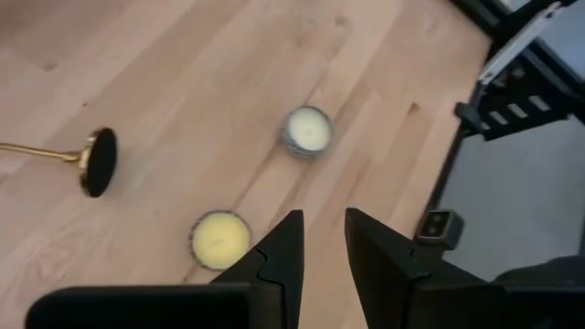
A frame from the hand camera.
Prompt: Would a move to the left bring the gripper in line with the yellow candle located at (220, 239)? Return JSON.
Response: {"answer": true}

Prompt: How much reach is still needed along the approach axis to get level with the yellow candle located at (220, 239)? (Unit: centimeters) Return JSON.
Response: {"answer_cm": 16.0}

